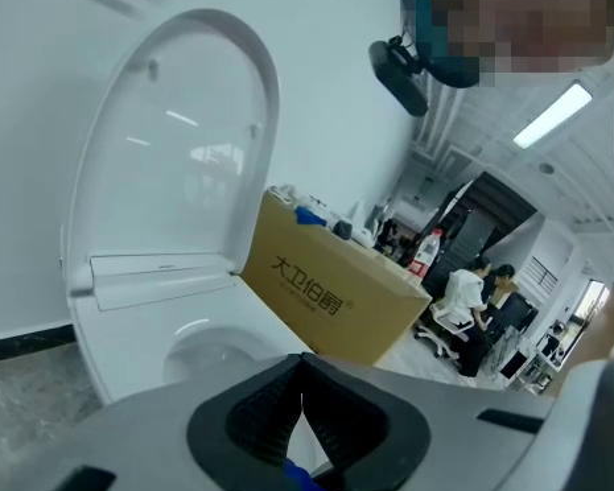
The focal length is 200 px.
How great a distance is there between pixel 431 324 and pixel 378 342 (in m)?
2.116

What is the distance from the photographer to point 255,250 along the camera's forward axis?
34.85 inches

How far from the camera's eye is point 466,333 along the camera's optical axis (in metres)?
1.869

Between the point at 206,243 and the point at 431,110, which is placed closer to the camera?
the point at 206,243

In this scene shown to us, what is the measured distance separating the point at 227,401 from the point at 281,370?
0.032 m

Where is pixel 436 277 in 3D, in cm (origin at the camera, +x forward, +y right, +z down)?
(296.4, 211.8, 50.1)

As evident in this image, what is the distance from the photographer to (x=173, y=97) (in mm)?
254

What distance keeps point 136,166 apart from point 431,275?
3647mm

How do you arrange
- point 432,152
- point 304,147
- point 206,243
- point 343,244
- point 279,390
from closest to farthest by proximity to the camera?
point 279,390
point 206,243
point 343,244
point 304,147
point 432,152

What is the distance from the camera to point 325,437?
0.245ft

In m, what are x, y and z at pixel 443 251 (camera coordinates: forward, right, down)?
(3.050, 2.287, 0.074)

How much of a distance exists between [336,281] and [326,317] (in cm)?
15.1

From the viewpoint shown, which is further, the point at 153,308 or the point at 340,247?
the point at 340,247

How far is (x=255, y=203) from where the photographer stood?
1.584 feet

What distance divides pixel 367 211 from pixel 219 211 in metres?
2.805

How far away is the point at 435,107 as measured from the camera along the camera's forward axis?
199.1 cm

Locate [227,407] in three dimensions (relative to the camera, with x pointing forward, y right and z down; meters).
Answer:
(0.053, -0.026, 0.055)

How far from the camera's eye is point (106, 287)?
9.05 inches

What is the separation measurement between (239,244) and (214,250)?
0.065 metres

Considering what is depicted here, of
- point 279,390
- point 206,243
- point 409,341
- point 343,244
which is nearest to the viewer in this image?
point 279,390

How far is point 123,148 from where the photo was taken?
0.223 m

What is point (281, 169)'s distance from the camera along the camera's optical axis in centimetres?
88.8

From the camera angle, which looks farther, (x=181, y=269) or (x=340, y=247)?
(x=340, y=247)
